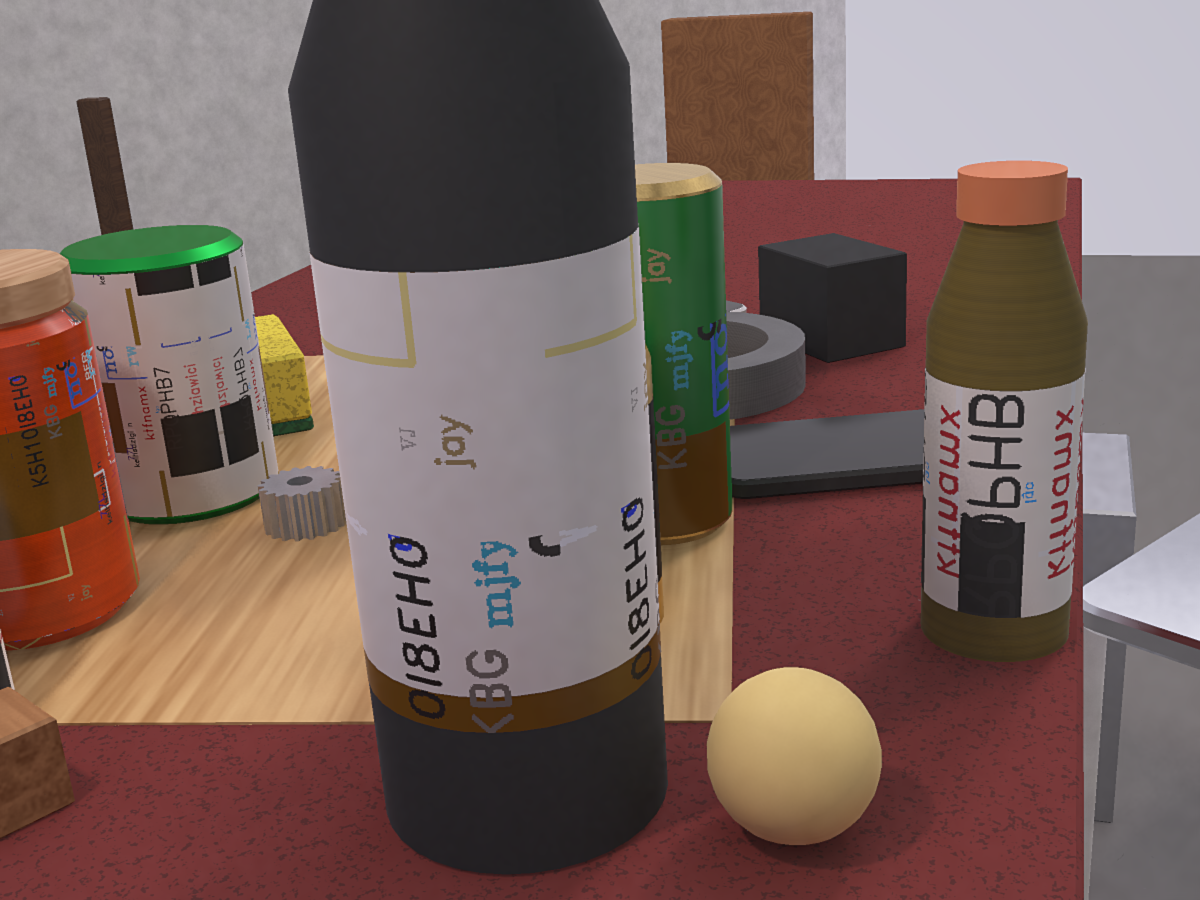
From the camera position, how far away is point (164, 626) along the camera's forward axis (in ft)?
1.564

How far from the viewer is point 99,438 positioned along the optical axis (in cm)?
46.7

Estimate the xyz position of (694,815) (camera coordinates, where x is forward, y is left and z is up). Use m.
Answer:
(0.357, -0.024, -0.094)

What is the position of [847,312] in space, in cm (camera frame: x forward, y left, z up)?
(71.3, -12.8, 7.1)

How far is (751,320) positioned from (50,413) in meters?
0.373

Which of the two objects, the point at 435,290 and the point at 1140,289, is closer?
the point at 435,290

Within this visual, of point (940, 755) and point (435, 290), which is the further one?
point (940, 755)

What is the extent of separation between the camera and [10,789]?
0.365 m

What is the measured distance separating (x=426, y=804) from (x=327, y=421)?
36.4 cm

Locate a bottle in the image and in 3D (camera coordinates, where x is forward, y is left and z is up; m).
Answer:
(1003,421), at (0.394, -0.115, 0.008)

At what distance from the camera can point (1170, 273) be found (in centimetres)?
442.7

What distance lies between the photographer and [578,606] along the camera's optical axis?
318mm

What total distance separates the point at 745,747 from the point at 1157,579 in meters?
1.226

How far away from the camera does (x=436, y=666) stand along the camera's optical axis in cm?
32.1

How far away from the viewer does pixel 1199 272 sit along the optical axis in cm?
441.6

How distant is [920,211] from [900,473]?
0.575 metres

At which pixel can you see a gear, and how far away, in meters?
[302, 503], 0.536 meters

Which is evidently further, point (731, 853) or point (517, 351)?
point (731, 853)

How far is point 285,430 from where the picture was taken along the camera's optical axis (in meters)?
0.660
